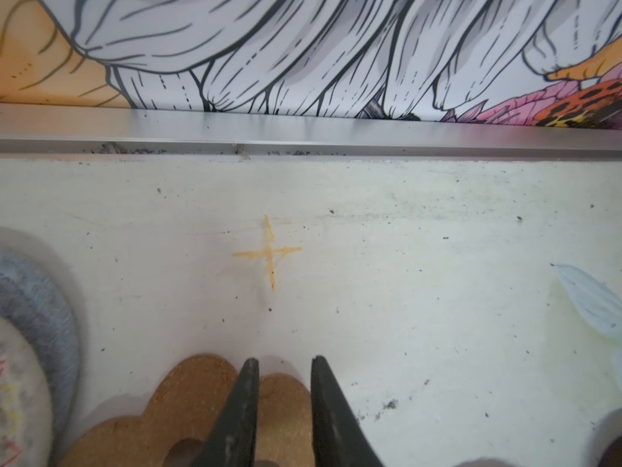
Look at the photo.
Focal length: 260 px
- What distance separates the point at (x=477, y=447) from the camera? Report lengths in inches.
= 5.6
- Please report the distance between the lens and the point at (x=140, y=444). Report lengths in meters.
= 0.097
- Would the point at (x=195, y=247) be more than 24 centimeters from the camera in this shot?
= no
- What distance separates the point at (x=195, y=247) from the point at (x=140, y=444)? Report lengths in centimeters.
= 7.5
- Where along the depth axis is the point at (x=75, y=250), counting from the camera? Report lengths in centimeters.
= 10.9
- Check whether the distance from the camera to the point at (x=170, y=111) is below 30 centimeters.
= yes
